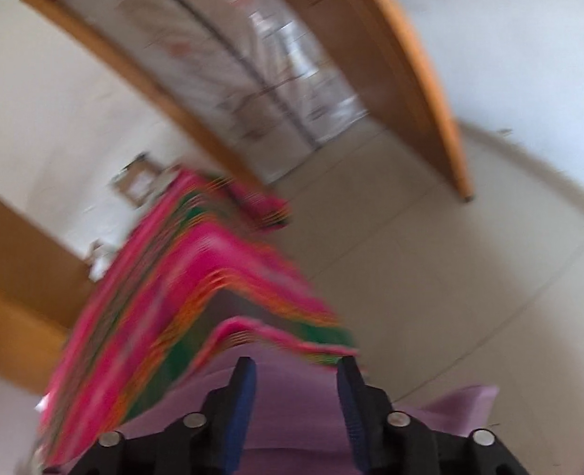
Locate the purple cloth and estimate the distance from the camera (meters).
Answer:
(296,458), 0.102 meters

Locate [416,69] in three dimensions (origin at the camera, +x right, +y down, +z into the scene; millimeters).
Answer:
(320, -465, 627)

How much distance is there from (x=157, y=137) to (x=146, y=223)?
0.94 m

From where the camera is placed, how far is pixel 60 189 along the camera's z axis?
116.7cm

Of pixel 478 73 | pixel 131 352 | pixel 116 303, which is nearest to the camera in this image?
pixel 131 352

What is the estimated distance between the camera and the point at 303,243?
1.30m

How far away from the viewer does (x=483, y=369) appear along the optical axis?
568mm

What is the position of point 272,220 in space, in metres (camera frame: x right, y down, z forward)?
(-0.047, -0.041, 0.704)

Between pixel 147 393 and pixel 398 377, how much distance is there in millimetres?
710

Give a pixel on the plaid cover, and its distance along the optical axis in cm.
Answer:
(187, 297), 23.3 cm

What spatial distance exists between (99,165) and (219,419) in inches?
60.36

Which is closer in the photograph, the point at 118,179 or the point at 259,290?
the point at 259,290

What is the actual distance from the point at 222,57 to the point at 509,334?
1743 mm

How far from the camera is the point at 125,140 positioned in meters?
1.18

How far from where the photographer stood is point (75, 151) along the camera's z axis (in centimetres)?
110.8

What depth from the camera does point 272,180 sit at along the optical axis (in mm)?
1826

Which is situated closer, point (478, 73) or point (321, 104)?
point (478, 73)

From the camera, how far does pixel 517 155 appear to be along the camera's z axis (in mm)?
817

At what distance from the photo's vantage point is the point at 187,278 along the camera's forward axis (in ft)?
0.83
